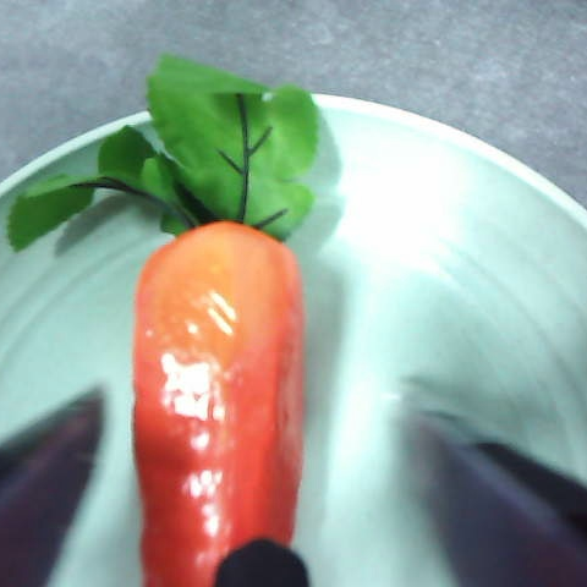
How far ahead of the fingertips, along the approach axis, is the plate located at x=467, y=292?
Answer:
1.8 centimeters or so.
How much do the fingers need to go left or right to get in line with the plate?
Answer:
From here, 5.6 centimeters right.
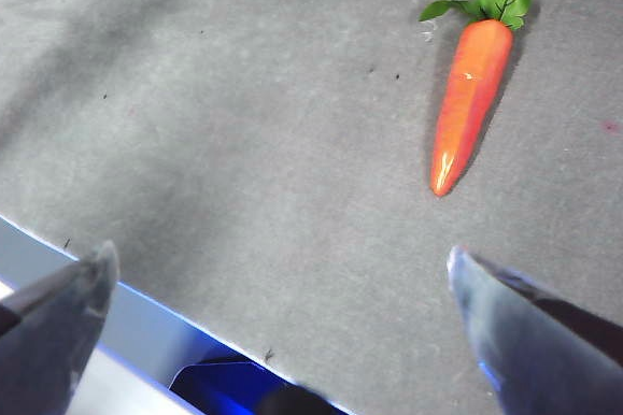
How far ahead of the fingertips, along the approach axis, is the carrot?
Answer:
28.8 centimeters or so.
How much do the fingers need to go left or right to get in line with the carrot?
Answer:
From here, 16.8 centimeters right.
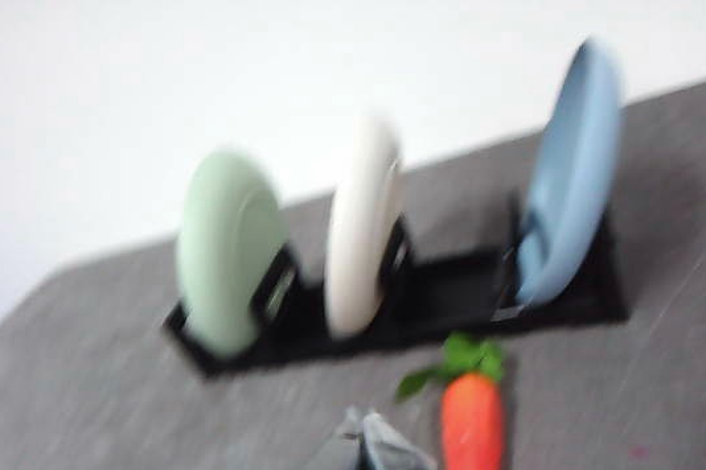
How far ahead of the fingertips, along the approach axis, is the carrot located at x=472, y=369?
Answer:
27.3 centimeters or so.
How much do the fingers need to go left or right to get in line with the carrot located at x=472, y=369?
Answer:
From here, 8.0 centimeters right.
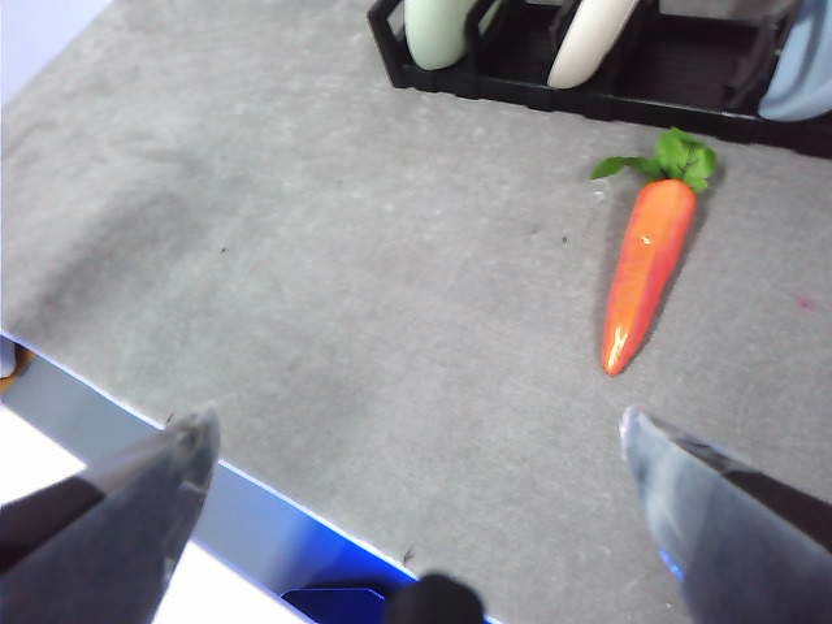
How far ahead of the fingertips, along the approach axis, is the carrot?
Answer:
30.6 centimeters or so.
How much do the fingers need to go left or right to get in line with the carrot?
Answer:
From here, 17.9 centimeters right.
